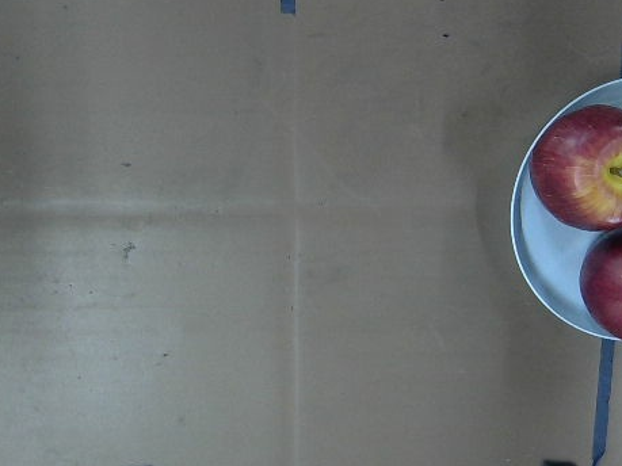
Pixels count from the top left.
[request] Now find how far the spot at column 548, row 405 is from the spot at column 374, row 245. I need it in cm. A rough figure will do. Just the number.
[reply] 18
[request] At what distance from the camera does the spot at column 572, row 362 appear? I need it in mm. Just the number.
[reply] 468
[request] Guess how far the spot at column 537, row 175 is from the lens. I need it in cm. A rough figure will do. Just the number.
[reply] 41
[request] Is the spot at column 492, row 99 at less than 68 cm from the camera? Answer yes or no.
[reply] yes
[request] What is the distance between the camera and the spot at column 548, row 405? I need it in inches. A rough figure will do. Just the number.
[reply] 19
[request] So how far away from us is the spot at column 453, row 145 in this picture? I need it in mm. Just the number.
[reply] 446
